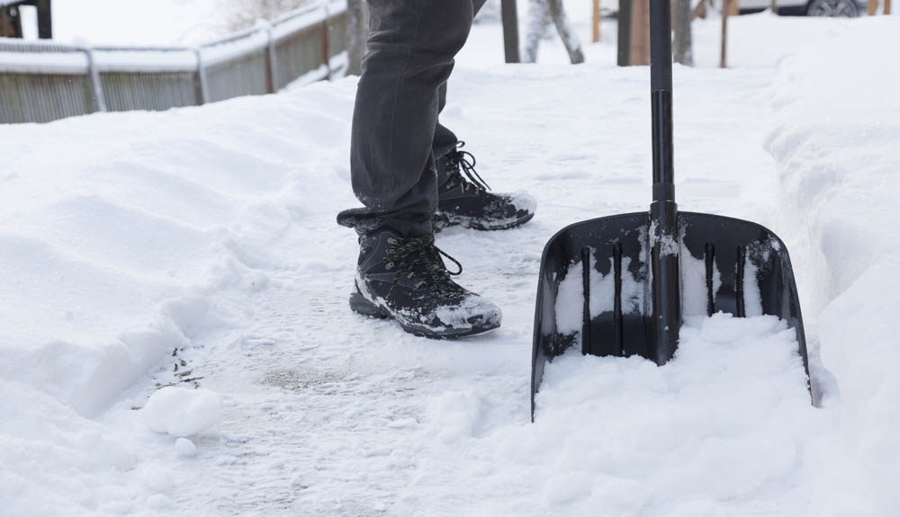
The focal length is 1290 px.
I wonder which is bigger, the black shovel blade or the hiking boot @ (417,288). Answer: It's the black shovel blade.
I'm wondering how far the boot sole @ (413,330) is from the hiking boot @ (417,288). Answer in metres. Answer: Somewhere around 0.08m.
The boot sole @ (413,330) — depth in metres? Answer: Close to 2.38m.
